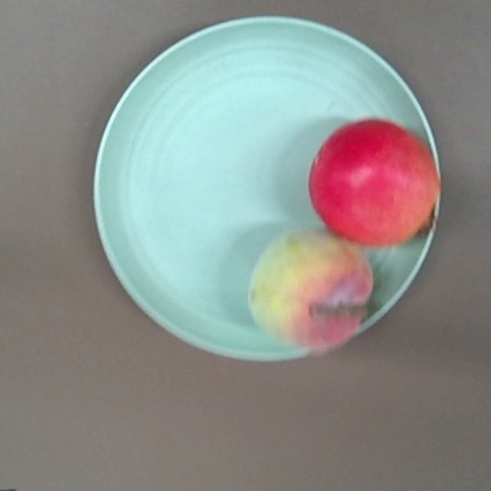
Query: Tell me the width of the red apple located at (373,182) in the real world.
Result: Approximately 3.2 in.
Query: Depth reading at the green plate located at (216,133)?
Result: Approximately 16.6 in.
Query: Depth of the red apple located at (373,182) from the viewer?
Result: The red apple located at (373,182) sits about 14.5 in away.
